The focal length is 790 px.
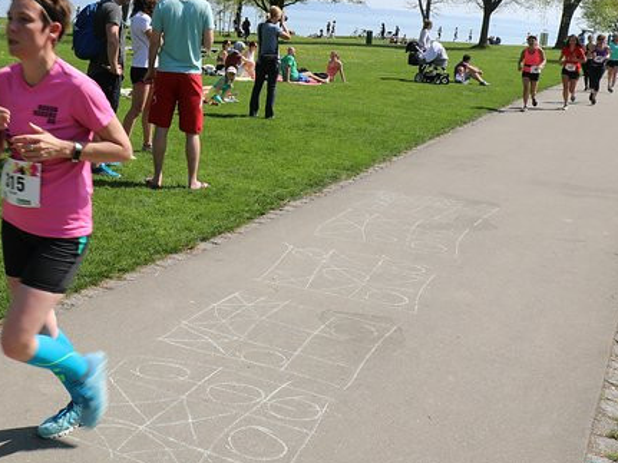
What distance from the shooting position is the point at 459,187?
9.94 m

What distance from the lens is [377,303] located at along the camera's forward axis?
5.79 meters

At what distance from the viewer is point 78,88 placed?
126 inches

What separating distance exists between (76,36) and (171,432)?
190 inches

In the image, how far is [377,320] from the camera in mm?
5469

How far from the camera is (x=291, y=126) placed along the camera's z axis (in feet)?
43.9

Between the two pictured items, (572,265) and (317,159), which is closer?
(572,265)

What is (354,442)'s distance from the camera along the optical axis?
3.90 metres

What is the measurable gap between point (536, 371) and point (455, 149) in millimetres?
8199

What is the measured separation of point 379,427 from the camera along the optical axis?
4.05 m

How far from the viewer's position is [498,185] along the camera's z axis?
403 inches

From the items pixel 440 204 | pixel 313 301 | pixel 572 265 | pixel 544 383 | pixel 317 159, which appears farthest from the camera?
pixel 317 159

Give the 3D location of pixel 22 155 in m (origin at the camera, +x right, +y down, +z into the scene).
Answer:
(-1.11, -0.29, 2.92)

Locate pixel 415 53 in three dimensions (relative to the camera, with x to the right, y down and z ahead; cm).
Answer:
(363, -627, 2776)

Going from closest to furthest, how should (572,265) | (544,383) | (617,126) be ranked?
(544,383)
(572,265)
(617,126)

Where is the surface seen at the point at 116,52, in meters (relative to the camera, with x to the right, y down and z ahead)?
(-1.93, -1.80, 7.62)

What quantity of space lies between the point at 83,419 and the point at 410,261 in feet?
12.3

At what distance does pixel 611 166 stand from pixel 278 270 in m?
7.85

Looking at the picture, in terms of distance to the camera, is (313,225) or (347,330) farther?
(313,225)

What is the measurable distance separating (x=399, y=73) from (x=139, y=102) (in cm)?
2075

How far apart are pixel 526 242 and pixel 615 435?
142 inches

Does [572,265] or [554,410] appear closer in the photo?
[554,410]

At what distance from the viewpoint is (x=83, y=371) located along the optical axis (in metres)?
3.53
